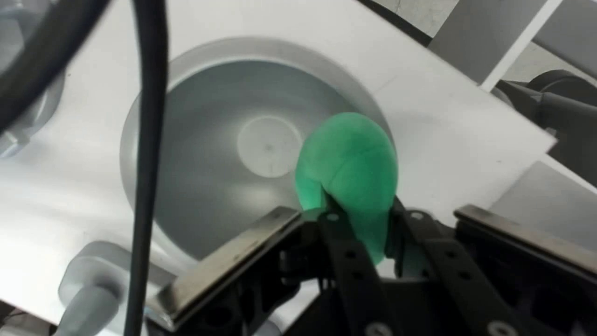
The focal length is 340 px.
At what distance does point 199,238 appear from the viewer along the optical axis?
0.23 metres

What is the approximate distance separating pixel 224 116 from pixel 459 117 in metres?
0.13

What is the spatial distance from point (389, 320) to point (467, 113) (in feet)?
0.47

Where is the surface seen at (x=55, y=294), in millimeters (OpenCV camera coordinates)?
(-175, 91, 247)

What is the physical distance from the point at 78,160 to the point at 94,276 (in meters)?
0.07

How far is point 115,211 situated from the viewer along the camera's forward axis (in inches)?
8.60

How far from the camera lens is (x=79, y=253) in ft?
0.73

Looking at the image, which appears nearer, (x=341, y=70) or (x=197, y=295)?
(x=197, y=295)

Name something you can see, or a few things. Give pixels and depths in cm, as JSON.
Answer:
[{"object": "round grey sink", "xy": [261, 49], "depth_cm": 17.2}]

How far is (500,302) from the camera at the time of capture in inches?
3.01

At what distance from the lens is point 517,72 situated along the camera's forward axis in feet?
3.32

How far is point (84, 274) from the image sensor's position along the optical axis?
8.63 inches

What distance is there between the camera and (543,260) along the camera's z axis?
10.1cm

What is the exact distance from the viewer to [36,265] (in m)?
0.24

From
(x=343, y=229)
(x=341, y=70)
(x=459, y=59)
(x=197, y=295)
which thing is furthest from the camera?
(x=459, y=59)

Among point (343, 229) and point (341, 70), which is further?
point (341, 70)

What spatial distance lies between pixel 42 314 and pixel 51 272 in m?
0.04

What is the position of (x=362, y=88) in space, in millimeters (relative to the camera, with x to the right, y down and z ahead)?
(33, -41, 177)
